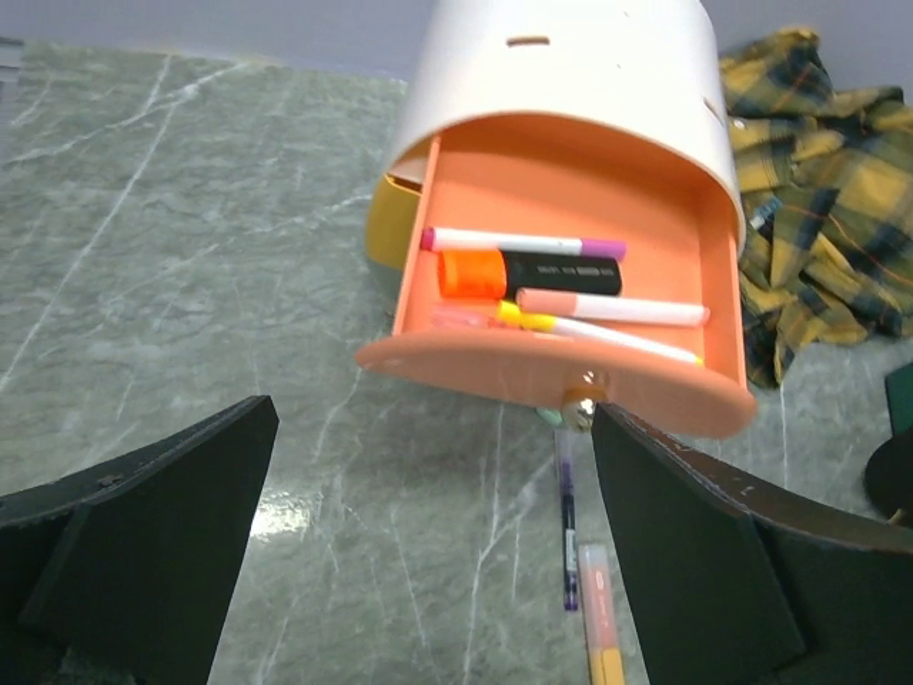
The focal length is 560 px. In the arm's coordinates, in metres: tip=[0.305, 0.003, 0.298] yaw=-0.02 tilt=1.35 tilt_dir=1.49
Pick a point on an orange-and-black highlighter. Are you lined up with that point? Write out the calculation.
Orange-and-black highlighter: pixel (535, 269)
Going straight down, the gripper lands at: (339, 543)
Error right in the image ≈ 0.075 m
Error up in the image ≈ 0.122 m
Image right, in the arm's axes = (cos(yaw), sin(yaw)) = (cos(-0.02), sin(-0.02)) = (1.000, -0.020)
Image up, in the arm's axes = (-sin(yaw), cos(yaw)) = (0.020, 1.000)
Move = error right · image right + error up · image up = 0.075 · (1.000, -0.020) + 0.122 · (0.020, 1.000) = (0.077, 0.120) m
New position = tip + move = (0.305, 0.003) + (0.077, 0.120) = (0.382, 0.123) m
Distance to move = √(0.077² + 0.120²) = 0.143 m
Lined up (within 0.02 m)? 0.143 ≥ 0.02, so no
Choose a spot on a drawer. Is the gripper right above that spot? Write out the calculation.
Drawer: pixel (471, 184)
Going straight down, the gripper lands at: (339, 543)
Error right in the image ≈ 0.040 m
Error up in the image ≈ 0.179 m
Image right, in the arm's axes = (cos(yaw), sin(yaw)) = (cos(-0.02), sin(-0.02)) = (1.000, -0.020)
Image up, in the arm's axes = (-sin(yaw), cos(yaw)) = (0.020, 1.000)
Move = error right · image right + error up · image up = 0.040 · (1.000, -0.020) + 0.179 · (0.020, 1.000) = (0.044, 0.178) m
New position = tip + move = (0.305, 0.003) + (0.044, 0.178) = (0.349, 0.181) m
Distance to move = √(0.044² + 0.178²) = 0.183 m
Lined up (within 0.02 m)? 0.183 ≥ 0.02, so no
